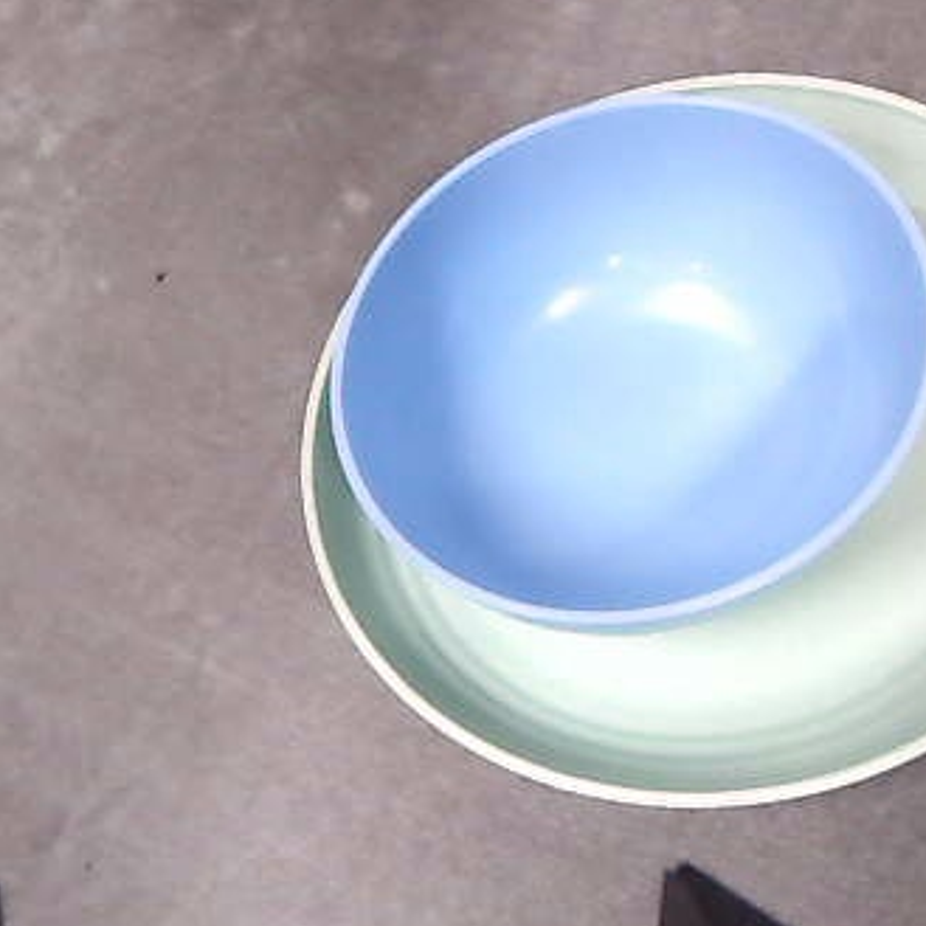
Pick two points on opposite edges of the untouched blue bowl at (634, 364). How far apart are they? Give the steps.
Physical size ≈ 13.2 cm
Opposite edges: (479, 595), (794, 122)
Size in the image = sqrt((794 - 479)^2 + (595 - 122)^2) = 568 px
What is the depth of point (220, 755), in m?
0.350
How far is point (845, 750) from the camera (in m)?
0.289
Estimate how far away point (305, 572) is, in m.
0.363
